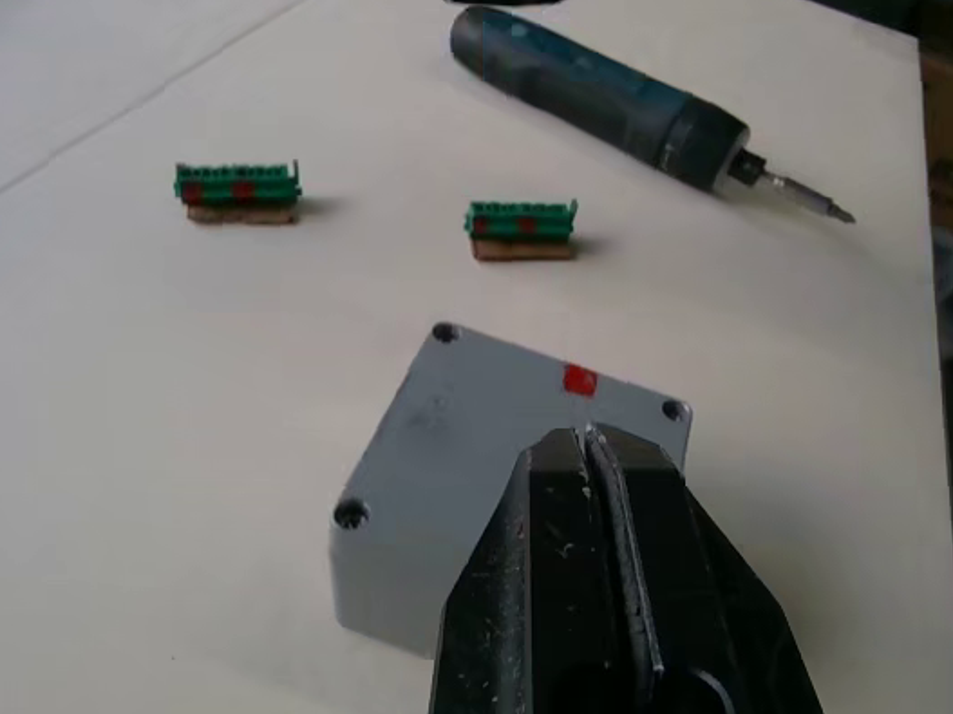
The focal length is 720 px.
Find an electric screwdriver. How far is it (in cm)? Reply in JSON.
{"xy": [669, 129], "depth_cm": 35.0}
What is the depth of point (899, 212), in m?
0.40
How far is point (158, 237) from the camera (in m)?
0.28
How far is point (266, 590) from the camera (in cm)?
20.4
